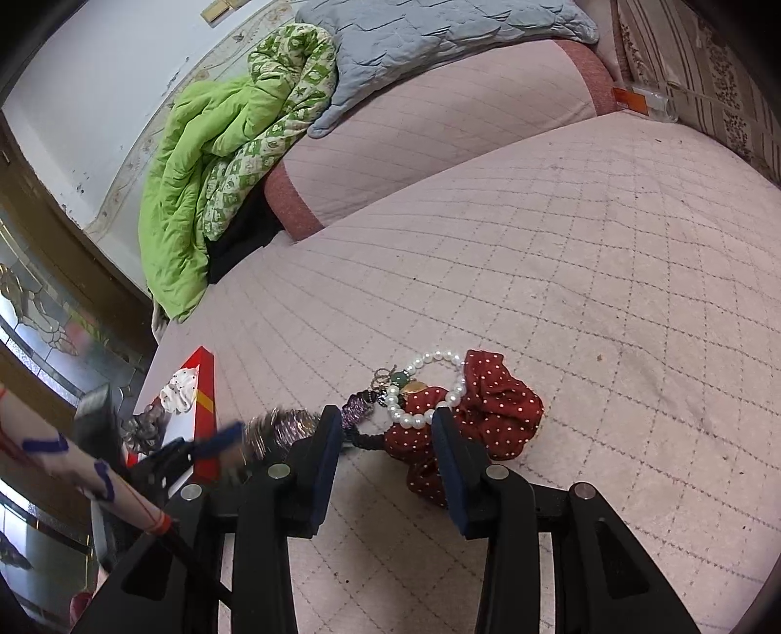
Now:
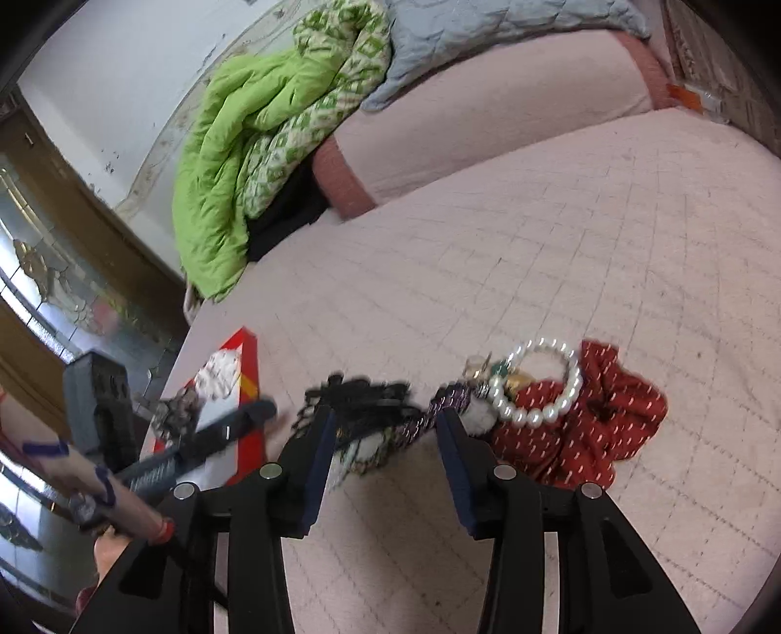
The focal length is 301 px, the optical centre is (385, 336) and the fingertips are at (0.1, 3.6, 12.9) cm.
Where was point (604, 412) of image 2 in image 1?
[482, 416]
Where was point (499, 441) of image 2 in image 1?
[387, 442]
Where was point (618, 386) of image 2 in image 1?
[494, 391]
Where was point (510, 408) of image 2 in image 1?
[399, 414]
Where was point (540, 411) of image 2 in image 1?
[421, 416]
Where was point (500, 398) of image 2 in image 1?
[393, 405]
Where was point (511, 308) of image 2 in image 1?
[417, 324]
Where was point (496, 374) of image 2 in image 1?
[393, 384]
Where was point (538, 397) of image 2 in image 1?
[424, 404]
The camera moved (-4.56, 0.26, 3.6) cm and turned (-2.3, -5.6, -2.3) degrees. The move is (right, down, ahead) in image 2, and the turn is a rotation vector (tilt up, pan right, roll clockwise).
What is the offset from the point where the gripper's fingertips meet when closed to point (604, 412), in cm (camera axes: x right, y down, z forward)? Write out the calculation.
Match in image 1: (482, 416)
Lens distortion: too large to triangulate
Estimated depth ≈ 12.0 cm
Right of the camera ≈ 11.2 cm
Down from the camera ≈ 3.9 cm
From the fingertips = (right, down, depth) − fingertips = (11.2, 3.9, 12.0) − (0.1, 3.6, 12.9) = (11.1, 0.3, -0.9) cm
Between the fingers? no
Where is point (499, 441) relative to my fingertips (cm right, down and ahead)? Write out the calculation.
Match in image 1: (387, 442)
Lens distortion: too large to triangulate
Estimated depth ≈ 15.2 cm
Right of the camera ≈ 6.4 cm
Down from the camera ≈ 5.8 cm
From the fingertips = (right, down, depth) − fingertips = (6.4, 5.8, 15.2) − (0.1, 3.6, 12.9) = (6.3, 2.2, 2.3) cm
Between the fingers? no
